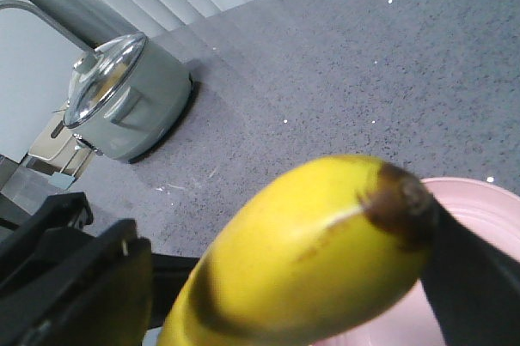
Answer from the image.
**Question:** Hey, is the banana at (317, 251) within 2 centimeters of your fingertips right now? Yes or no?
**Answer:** no

